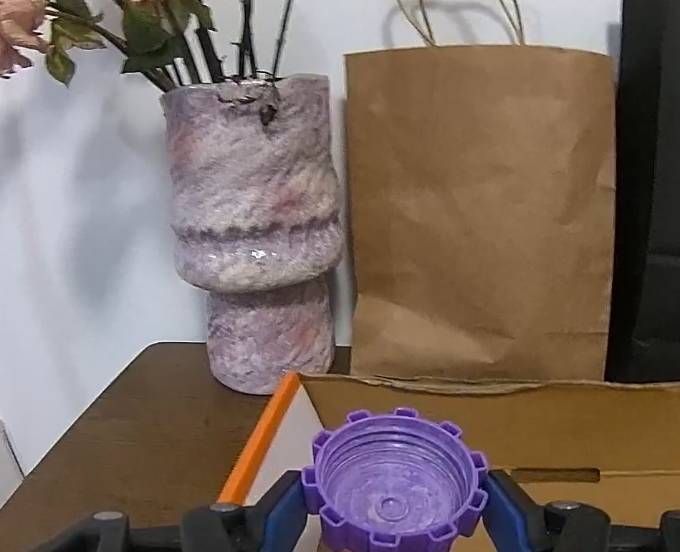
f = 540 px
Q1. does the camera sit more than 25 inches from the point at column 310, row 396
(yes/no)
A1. No.

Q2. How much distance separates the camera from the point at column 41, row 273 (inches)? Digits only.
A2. 22.2

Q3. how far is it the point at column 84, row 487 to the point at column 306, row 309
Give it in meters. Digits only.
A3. 0.212

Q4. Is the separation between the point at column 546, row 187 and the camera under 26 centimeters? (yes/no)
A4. No.

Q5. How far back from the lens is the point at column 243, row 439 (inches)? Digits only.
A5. 14.3

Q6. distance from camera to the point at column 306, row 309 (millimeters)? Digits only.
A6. 410

